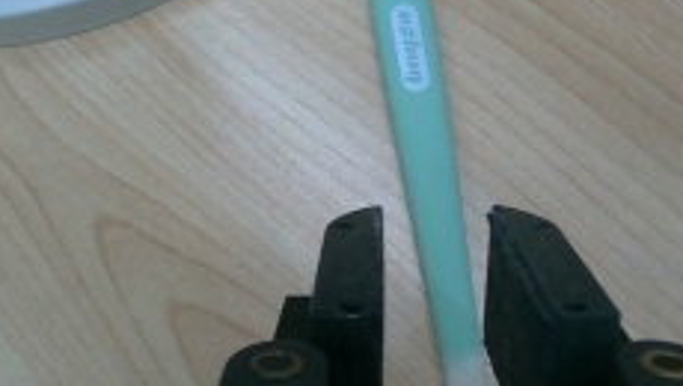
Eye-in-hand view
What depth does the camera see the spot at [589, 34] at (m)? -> Approximately 0.167 metres.
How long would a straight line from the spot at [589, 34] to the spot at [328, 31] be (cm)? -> Approximately 6.9 centimetres.
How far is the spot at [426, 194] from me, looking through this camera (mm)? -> Approximately 153 millimetres.
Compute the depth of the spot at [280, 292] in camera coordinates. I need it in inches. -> Approximately 6.0 inches.
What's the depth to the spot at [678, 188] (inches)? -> Approximately 6.0 inches.
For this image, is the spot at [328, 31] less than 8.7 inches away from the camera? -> Yes.
